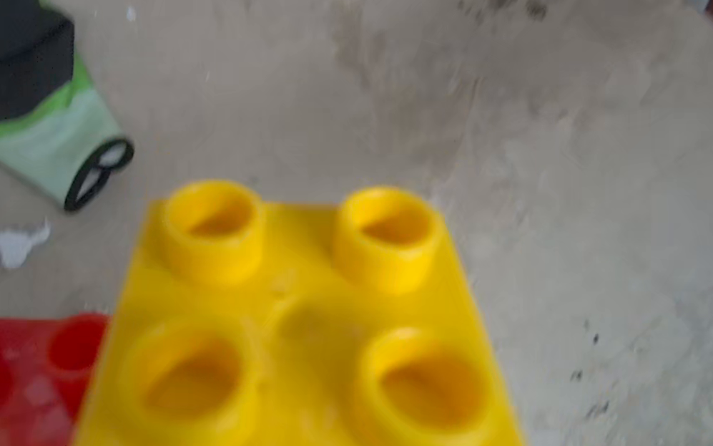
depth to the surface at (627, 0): 18.1 in
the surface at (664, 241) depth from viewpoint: 14.5 in
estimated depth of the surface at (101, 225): 10.0 in
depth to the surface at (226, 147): 11.7 in
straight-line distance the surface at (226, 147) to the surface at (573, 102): 10.2 in
